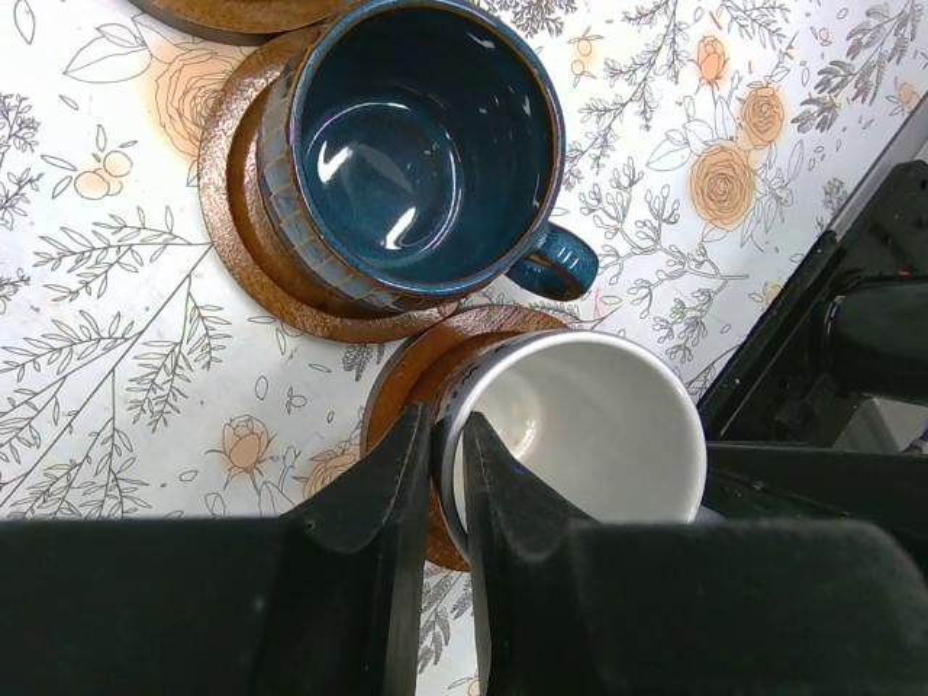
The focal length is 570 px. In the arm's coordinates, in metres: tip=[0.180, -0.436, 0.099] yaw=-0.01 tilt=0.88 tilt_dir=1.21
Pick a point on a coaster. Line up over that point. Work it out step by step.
Coaster: pixel (413, 376)
Going straight down, the gripper lands at: (378, 390)
Gap right in the image ≈ 0.013 m
Gap up in the image ≈ 0.005 m
Image right, in the arm's axes = (cos(yaw), sin(yaw)) = (cos(-0.01), sin(-0.01)) = (1.000, -0.010)
Image up, in the arm's axes = (-sin(yaw), cos(yaw)) = (0.010, 1.000)
Move = gap right × image right + gap up × image up = 0.013 × (1.000, -0.010) + 0.005 × (0.010, 1.000) = (0.013, 0.005) m
Goal = tip + move = (0.180, -0.436) + (0.013, 0.005) = (0.193, -0.431) m
Distance to move = √(0.013² + 0.005²) = 0.014 m
Lined up already (within 0.02 m)? 0.014 < 0.02, so yes
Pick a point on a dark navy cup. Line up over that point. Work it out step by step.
Dark navy cup: pixel (411, 141)
Going straight down, the gripper lands at: (378, 390)
Gap right in the image ≈ 0.008 m
Gap up in the image ≈ 0.088 m
Image right, in the arm's axes = (cos(yaw), sin(yaw)) = (cos(-0.01), sin(-0.01)) = (1.000, -0.010)
Image up, in the arm's axes = (-sin(yaw), cos(yaw)) = (0.010, 1.000)
Move = gap right × image right + gap up × image up = 0.008 × (1.000, -0.010) + 0.088 × (0.010, 1.000) = (0.009, 0.088) m
Goal = tip + move = (0.180, -0.436) + (0.009, 0.088) = (0.189, -0.348) m
Distance to move = √(0.009² + 0.088²) = 0.088 m
Lined up already (within 0.02 m)? 0.088 ≥ 0.02, so no
